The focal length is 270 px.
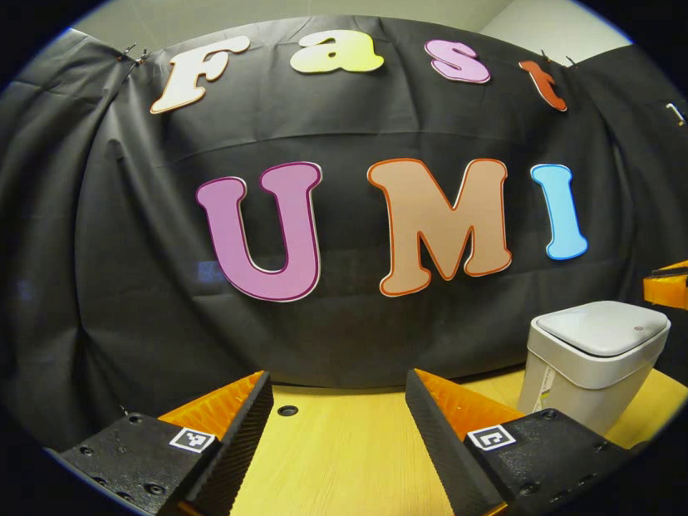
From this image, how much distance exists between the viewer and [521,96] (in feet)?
1.685

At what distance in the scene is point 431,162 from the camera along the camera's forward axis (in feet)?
1.671

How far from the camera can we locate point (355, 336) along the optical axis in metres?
0.545

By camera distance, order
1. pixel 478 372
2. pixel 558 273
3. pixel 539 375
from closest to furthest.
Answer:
pixel 539 375 < pixel 558 273 < pixel 478 372

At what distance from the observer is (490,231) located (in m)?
0.508

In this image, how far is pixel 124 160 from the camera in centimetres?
47.7

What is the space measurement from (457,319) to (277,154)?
0.559 m

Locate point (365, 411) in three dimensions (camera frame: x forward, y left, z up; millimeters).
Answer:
(497, -48, -387)

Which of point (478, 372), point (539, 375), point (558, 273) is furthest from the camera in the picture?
point (478, 372)

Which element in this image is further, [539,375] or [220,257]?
[220,257]

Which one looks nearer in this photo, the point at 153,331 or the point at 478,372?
the point at 153,331

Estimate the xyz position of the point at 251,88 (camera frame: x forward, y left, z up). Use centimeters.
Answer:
(52.1, 23.6, 49.4)

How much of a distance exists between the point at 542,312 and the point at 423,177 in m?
0.448

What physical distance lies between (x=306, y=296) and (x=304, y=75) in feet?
2.033

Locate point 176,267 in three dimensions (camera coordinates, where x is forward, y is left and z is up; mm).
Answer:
(517, 379, -26)

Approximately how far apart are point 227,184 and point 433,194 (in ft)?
1.381

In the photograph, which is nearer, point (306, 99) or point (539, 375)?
point (539, 375)

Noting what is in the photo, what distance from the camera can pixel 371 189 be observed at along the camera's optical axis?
50.4 cm

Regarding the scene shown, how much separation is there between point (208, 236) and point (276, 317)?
9.69 inches

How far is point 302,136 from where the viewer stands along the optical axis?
51.0 centimetres

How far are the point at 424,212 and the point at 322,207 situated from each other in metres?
0.202

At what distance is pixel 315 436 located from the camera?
41.8 cm

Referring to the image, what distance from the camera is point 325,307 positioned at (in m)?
0.534
